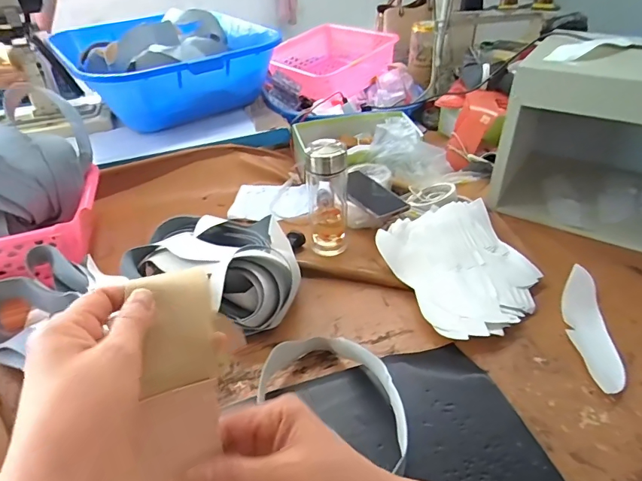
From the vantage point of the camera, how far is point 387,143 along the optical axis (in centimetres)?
87.9

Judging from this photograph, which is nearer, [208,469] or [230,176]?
[208,469]

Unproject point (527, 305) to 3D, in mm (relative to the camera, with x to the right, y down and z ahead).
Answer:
(305, 96, 631)

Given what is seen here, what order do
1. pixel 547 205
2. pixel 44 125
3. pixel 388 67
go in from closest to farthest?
pixel 547 205
pixel 44 125
pixel 388 67

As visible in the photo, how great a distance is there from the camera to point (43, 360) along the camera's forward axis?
0.702 ft

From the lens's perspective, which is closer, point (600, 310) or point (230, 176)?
point (600, 310)

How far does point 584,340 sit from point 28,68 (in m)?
1.271

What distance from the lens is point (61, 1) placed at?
1.844 m

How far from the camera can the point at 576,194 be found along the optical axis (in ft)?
2.782

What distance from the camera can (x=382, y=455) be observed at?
46.3 centimetres

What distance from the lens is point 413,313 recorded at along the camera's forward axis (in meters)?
0.637

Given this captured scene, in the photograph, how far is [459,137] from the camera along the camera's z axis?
3.389 ft

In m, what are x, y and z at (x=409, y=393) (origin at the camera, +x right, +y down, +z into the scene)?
(0.107, 0.187, 0.520)

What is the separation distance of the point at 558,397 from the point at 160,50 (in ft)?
3.811

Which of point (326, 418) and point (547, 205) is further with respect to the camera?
point (547, 205)

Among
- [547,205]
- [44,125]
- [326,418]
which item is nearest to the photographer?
[326,418]

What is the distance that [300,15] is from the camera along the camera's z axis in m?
2.315

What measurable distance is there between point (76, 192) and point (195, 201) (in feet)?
0.850

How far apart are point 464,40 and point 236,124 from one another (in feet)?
2.724

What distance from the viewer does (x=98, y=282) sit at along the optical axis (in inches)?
23.27

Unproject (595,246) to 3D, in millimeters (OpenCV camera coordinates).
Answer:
(466, 10, 724)

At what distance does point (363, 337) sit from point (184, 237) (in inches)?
12.73

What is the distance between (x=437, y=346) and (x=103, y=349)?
1.548ft
